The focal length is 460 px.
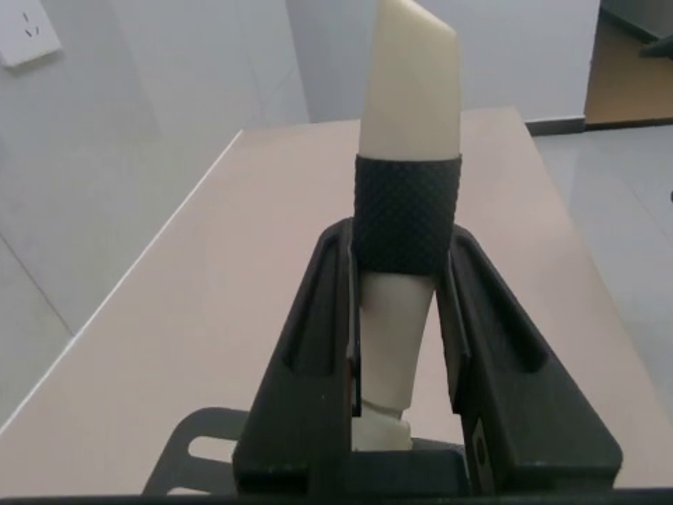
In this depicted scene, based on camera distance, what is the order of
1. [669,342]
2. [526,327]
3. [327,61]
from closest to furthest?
[526,327], [669,342], [327,61]

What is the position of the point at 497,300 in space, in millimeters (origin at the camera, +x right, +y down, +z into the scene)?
(32, 10, 90)

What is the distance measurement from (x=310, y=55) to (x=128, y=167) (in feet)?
5.79

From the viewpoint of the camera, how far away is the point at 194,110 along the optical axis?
87.2cm

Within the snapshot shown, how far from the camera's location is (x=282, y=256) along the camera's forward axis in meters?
0.65

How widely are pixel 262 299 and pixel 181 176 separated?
36.1 cm

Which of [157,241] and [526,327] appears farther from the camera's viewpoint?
[157,241]

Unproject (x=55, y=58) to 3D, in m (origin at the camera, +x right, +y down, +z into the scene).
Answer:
(-0.330, -0.228, 0.554)

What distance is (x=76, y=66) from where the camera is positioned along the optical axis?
58.4 cm

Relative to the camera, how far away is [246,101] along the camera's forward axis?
1.11 m

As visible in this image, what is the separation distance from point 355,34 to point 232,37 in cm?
129.6

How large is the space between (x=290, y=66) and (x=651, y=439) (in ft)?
4.53

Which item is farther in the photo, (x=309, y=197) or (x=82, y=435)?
(x=309, y=197)

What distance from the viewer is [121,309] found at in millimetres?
598

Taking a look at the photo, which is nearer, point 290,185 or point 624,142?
point 290,185

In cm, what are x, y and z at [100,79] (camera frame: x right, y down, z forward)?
(-31.4, -23.1, 62.5)

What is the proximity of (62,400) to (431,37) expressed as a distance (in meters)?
0.53

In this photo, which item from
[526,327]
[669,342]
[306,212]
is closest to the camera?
[526,327]

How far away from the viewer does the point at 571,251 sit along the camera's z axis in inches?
21.79

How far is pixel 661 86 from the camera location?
2.73 metres

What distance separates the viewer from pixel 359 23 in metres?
2.14

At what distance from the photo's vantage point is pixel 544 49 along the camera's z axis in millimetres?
2215

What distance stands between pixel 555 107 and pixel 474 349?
2.70m
